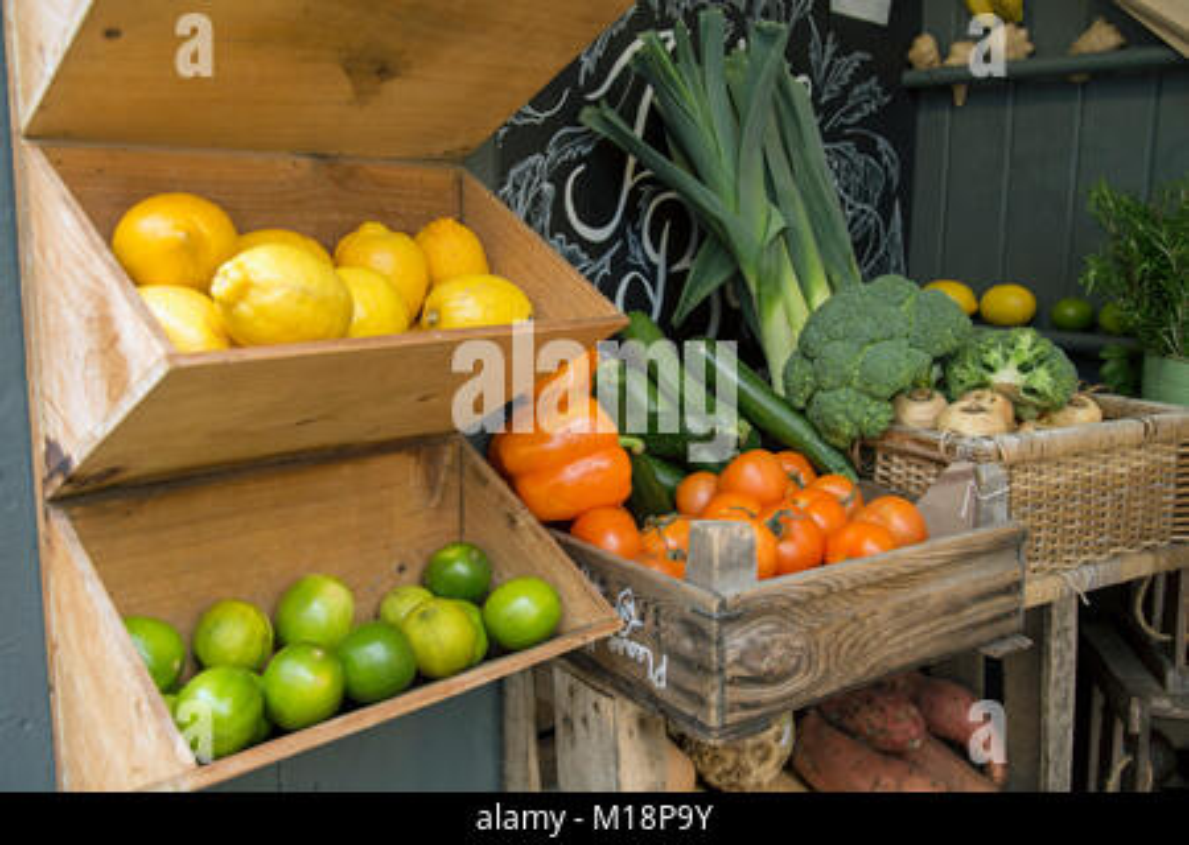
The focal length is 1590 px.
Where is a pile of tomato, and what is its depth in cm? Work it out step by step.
Location: (772, 516)
Endpoints: (572, 526), (918, 513)
Span in the image = sqrt((918 - 572)^2 + (526 - 513)^2) = 346 px
Physical span ≈ 28.5 cm
Distance = focal length * physical span / span in the image = 1590 * 28.5 / 346 = 131.0 cm
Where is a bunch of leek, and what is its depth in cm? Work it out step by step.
Location: (743, 175)
Endpoints: (683, 25), (780, 389)
Span in the image = sqrt((780 - 683)^2 + (389 - 25)^2) = 377 px
Physical span ≈ 38.1 cm
Distance = focal length * physical span / span in the image = 1590 * 38.1 / 377 = 160.7 cm
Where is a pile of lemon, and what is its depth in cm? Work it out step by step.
Location: (302, 278)
Endpoints: (117, 257), (524, 294)
Span in the image = sqrt((524 - 117)^2 + (294 - 257)^2) = 409 px
Physical span ≈ 26.6 cm
Distance = focal length * physical span / span in the image = 1590 * 26.6 / 409 = 103.4 cm
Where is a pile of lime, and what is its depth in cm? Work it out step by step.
Location: (336, 648)
Endpoints: (162, 690), (553, 595)
Span in the image = sqrt((553 - 162)^2 + (690 - 595)^2) = 402 px
Physical span ≈ 27.7 cm
Distance = focal length * physical span / span in the image = 1590 * 27.7 / 402 = 109.6 cm
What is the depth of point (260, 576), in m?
1.174
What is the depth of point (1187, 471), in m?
1.543
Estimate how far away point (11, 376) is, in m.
1.087
